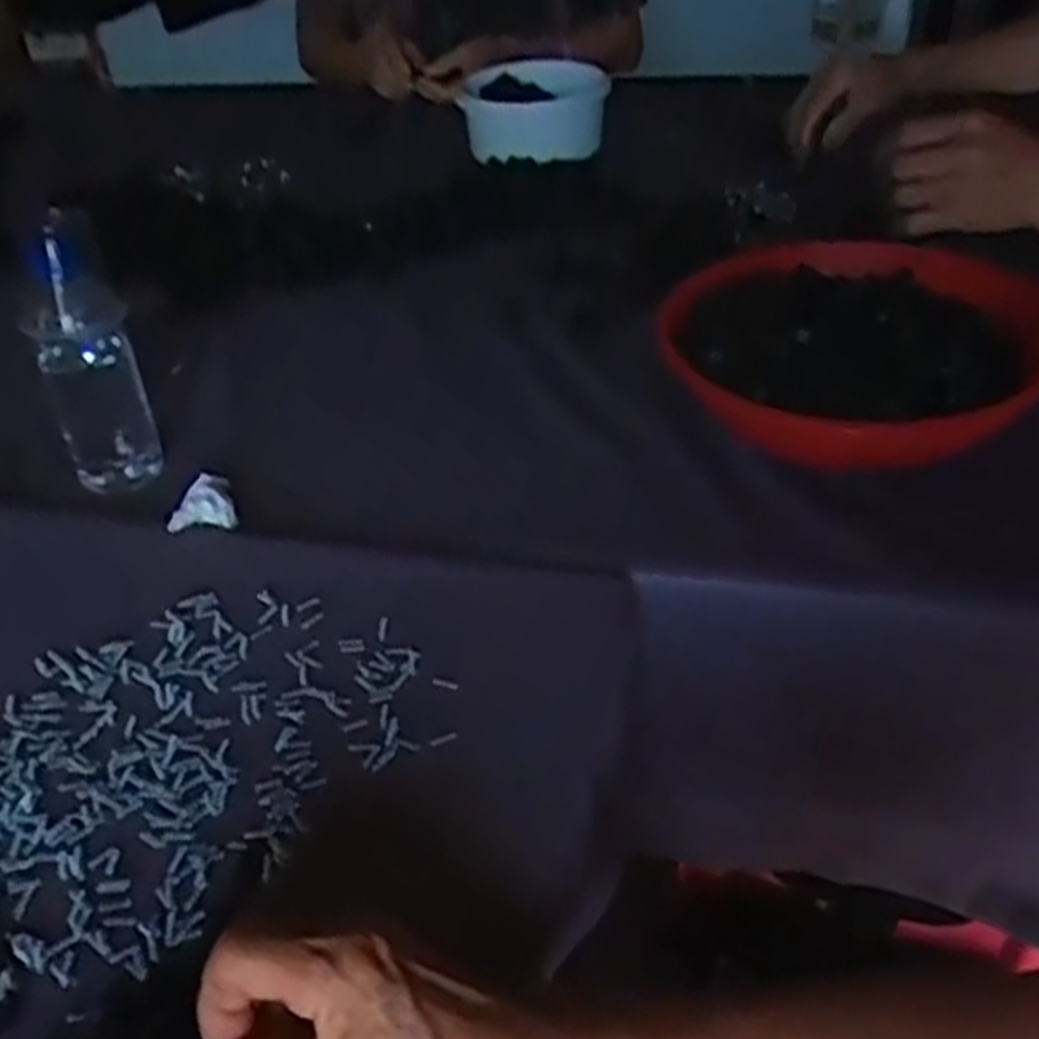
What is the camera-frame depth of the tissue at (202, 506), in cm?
68.1
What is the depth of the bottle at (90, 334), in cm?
70.7
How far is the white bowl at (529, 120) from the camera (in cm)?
114.5
